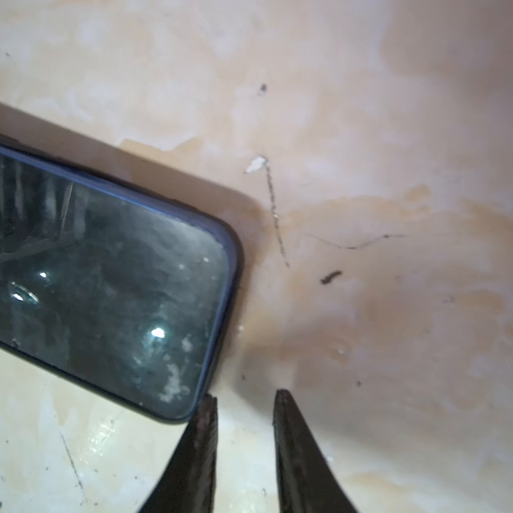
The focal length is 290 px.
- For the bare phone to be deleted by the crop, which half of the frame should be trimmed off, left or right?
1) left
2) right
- 1)
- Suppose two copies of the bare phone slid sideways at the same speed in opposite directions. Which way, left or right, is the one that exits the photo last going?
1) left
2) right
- 2)
